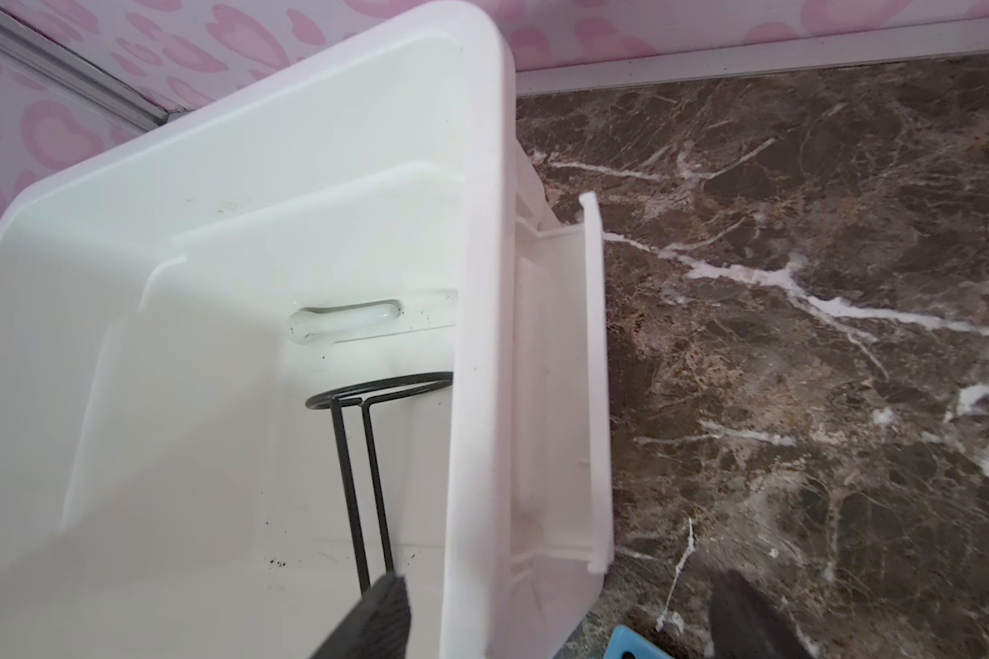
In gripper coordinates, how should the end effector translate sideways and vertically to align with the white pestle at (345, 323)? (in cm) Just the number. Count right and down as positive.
[-15.9, 7.4]
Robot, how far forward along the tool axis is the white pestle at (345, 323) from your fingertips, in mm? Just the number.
272
